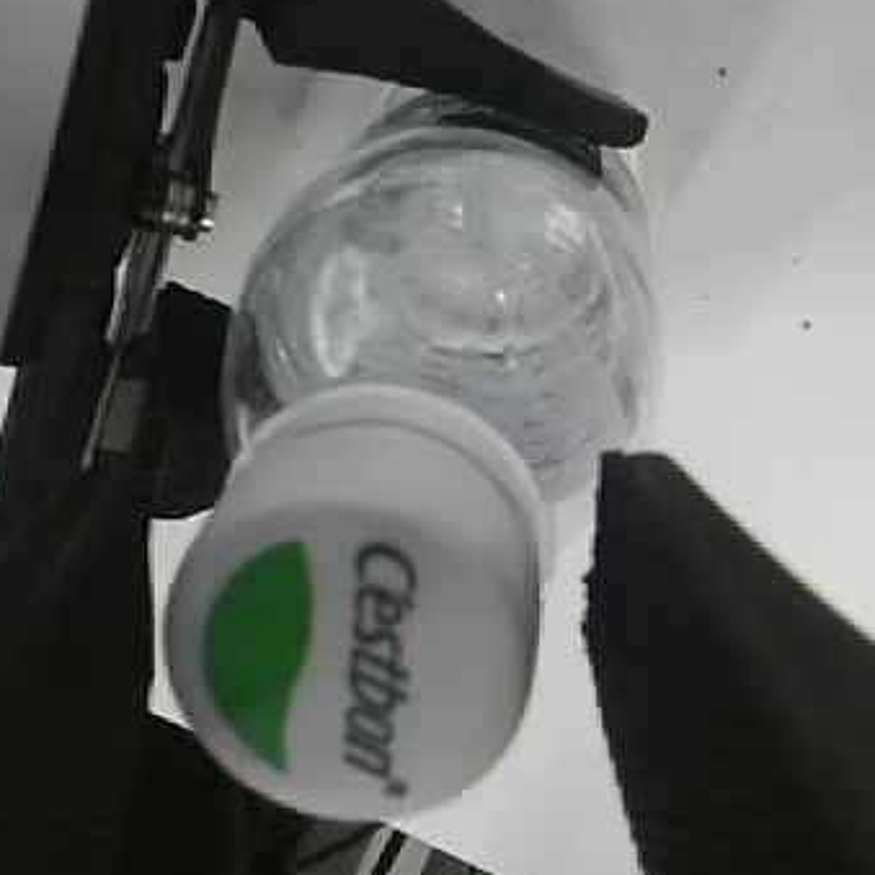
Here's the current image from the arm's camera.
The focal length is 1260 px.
How far should the jaws open to grab the cap seen at (354, 613) in metres? No need to be exact.
0.03 meters

Looking at this photo, is the cap seen at (354, 613) or the bottle seen at (440, 360) farther from where the picture was taken?
Options: the bottle | the cap
the bottle

Estimate the distance that separates the cap seen at (354, 613) and the bottle seen at (440, 360).
Options: 0.06 meters | 0.04 meters | 0.14 meters | 0.09 meters
0.06 meters

